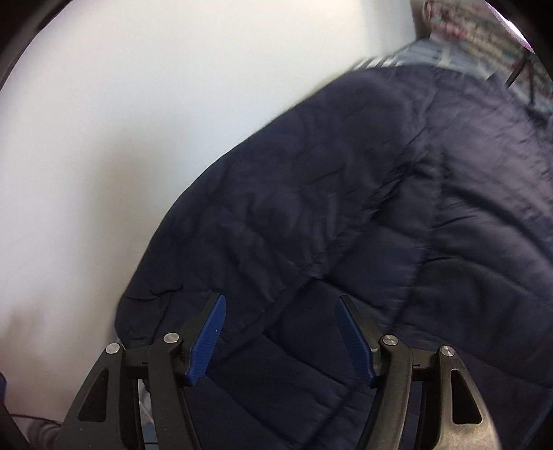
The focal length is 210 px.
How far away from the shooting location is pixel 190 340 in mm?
70

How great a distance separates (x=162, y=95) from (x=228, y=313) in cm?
19.2

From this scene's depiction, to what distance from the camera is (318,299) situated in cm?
12.8

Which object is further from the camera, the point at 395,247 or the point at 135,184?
the point at 135,184

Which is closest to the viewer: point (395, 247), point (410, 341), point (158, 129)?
point (410, 341)

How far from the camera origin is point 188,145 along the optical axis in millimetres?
186

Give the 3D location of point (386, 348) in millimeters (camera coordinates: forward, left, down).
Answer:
(64, -40, 40)

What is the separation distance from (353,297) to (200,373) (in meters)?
0.10

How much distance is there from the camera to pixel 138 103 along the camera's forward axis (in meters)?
0.12

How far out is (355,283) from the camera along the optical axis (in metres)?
0.12

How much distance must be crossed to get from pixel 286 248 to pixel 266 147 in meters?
0.11

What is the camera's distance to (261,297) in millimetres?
135

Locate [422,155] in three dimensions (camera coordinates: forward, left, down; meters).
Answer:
(0.134, -0.118, -0.068)

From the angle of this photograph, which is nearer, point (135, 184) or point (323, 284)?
point (323, 284)

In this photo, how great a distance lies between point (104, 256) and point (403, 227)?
265 millimetres

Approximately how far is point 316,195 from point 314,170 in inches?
0.96

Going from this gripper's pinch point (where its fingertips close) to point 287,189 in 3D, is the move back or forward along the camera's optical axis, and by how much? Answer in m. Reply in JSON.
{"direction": "forward", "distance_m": 0.030}

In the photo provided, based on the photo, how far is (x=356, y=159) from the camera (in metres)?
0.15

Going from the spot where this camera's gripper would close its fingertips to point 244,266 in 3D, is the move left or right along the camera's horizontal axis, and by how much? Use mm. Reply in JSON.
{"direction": "left", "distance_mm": 25}

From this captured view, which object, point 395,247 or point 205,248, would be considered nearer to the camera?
point 395,247

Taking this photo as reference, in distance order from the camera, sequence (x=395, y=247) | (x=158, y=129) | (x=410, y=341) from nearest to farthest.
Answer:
(x=410, y=341) < (x=395, y=247) < (x=158, y=129)

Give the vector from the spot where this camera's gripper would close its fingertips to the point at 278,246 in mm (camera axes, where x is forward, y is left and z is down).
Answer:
(14, 1, -32)

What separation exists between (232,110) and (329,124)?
0.11m

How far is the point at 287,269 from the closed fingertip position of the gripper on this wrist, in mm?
20

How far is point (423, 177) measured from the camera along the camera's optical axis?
0.420 feet

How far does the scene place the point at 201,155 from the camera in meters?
0.20

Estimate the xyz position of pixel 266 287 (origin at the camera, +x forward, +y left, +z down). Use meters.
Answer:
(0.136, 0.007, 0.031)
